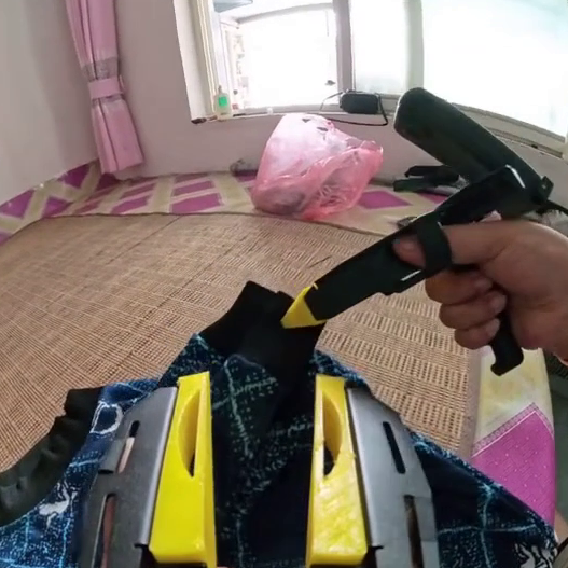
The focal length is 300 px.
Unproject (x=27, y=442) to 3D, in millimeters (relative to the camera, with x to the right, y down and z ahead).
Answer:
(-383, 203, 298)

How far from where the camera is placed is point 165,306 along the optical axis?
1.858ft

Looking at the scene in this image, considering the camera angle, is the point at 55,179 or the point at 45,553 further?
the point at 55,179

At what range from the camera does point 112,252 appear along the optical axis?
0.84 metres

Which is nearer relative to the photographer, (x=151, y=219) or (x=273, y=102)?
(x=151, y=219)

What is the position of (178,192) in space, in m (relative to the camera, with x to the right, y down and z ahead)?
(-0.484, -0.454, 1.386)

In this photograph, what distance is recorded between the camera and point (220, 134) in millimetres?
1584

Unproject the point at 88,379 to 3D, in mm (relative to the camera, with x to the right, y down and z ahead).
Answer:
(-317, 136, 406)

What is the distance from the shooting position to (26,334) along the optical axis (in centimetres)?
52.8

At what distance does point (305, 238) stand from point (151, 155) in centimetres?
152.8

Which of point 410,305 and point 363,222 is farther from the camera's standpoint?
point 363,222

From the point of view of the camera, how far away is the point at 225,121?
153.8cm

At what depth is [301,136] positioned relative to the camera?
0.94 m

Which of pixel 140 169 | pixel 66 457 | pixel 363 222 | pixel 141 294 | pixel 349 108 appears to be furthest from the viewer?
pixel 140 169

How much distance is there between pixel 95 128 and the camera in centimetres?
162.1

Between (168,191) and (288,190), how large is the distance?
0.79 metres

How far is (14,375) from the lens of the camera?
41.8 centimetres

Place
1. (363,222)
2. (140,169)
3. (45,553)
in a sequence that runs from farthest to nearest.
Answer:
(140,169) > (363,222) > (45,553)

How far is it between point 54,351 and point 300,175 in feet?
2.61

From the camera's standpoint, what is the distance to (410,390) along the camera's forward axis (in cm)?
36.8

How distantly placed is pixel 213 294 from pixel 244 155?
1.24 metres

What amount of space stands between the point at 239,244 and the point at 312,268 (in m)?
0.23

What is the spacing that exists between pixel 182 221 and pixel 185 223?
30 mm
